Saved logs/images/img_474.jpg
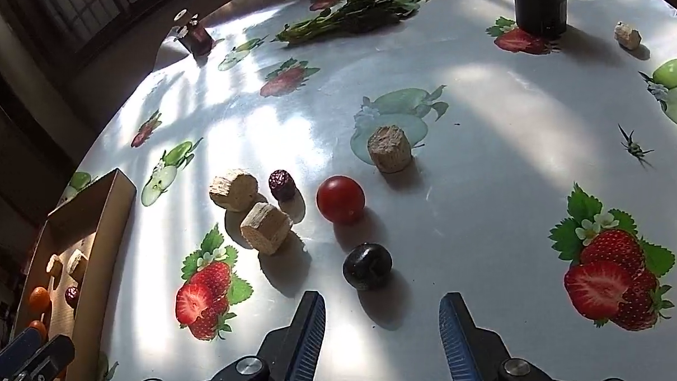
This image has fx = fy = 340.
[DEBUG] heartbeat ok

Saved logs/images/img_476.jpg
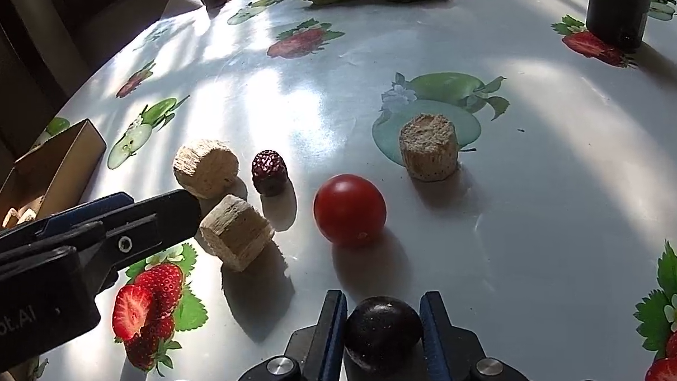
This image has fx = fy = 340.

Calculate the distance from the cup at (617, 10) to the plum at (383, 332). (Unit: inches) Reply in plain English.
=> Just about 11.6 inches.
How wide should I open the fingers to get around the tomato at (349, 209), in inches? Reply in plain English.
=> Probably around 1.2 inches.
